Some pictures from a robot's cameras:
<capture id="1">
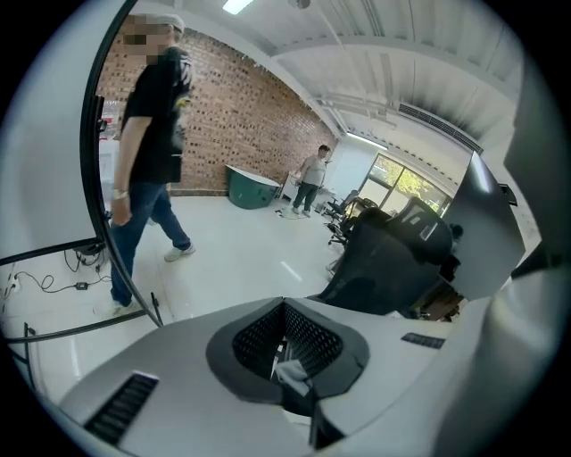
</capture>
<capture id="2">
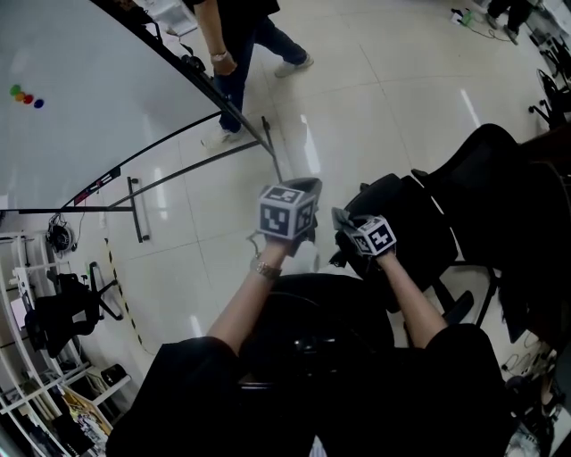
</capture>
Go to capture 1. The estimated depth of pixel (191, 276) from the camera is 1.1 metres.
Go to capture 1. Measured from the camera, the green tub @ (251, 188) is 2.4 metres away.
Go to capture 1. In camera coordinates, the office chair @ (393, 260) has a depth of 0.4 metres.
